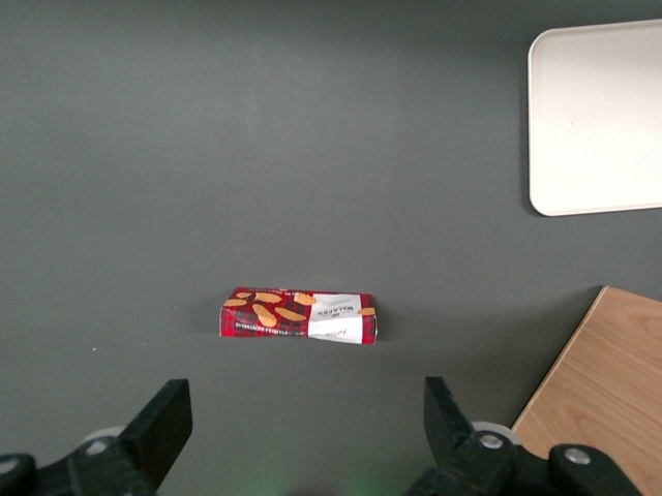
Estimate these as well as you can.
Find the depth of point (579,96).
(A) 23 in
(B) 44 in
A
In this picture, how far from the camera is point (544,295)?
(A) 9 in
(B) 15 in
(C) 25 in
C
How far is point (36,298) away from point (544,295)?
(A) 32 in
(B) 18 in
A
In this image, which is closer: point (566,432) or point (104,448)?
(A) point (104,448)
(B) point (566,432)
A
